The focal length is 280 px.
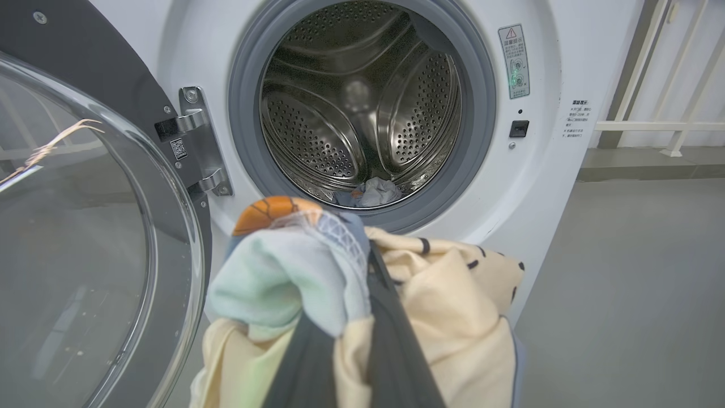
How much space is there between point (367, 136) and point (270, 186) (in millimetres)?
344

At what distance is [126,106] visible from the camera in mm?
214

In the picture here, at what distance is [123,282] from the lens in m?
0.222

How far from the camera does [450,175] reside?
377mm

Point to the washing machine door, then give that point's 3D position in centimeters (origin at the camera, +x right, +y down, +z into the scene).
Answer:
[114,74], at (-18.7, -9.4, 20.1)

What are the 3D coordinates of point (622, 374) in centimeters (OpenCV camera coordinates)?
(48.2, 32.6, 47.4)

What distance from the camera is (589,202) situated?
1.013 metres

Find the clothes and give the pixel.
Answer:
(448, 294)

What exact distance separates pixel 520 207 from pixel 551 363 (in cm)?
35.7

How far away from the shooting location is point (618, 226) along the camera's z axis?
86.8cm

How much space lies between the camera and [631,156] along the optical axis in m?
1.141

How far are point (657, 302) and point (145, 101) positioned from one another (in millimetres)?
1011

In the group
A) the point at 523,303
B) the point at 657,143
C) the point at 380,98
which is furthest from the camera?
the point at 657,143

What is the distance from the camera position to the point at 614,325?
0.563m

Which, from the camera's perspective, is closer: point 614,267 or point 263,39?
point 263,39

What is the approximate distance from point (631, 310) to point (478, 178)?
57.8cm

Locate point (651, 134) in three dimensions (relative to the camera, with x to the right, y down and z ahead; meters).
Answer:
(1.236, -0.269, 1.100)

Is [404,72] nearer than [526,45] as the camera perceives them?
No

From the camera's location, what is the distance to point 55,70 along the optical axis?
16.2cm
